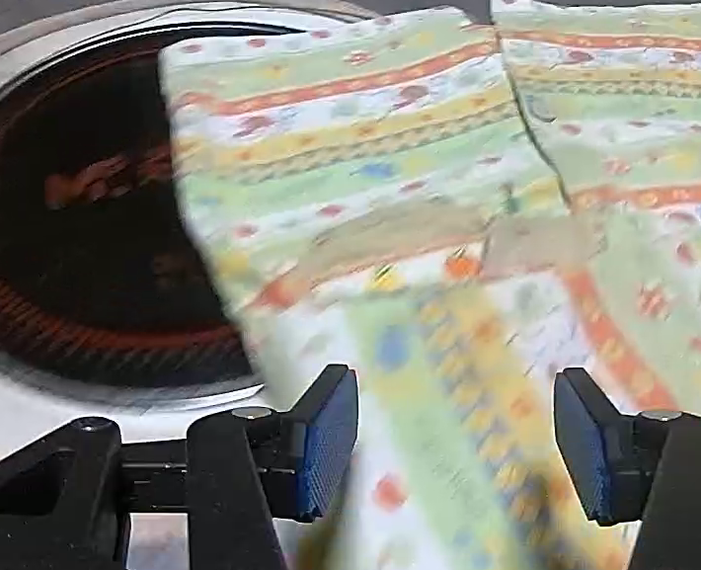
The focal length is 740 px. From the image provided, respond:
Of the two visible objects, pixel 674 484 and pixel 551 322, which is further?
pixel 551 322

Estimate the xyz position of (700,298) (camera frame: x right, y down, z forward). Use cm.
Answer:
(11.4, 0.6, 22.2)

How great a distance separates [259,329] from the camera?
0.23 metres

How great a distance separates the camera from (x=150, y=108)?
1.083 ft

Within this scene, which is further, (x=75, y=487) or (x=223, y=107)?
(x=223, y=107)

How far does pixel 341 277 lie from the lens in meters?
0.26

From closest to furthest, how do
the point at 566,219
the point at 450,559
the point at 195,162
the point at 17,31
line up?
the point at 450,559 → the point at 566,219 → the point at 195,162 → the point at 17,31

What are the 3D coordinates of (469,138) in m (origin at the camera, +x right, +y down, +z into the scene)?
(0.051, -0.064, 0.313)

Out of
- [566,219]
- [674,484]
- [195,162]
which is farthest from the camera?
[195,162]

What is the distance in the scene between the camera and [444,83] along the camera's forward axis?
343 millimetres

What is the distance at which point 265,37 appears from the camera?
0.36 meters

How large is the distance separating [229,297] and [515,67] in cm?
18.8

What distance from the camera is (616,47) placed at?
14.41 inches

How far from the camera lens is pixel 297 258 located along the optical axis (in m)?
0.26

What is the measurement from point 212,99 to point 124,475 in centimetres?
25.9

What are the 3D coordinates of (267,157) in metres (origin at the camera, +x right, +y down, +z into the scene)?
(-0.035, -0.052, 0.302)

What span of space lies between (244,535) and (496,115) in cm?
27.8

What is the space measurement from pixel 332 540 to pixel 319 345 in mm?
63

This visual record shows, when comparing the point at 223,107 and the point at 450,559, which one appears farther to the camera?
the point at 223,107

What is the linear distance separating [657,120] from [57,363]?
10.90 inches

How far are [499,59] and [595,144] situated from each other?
74mm

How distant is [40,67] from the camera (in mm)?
351

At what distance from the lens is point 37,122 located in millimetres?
322
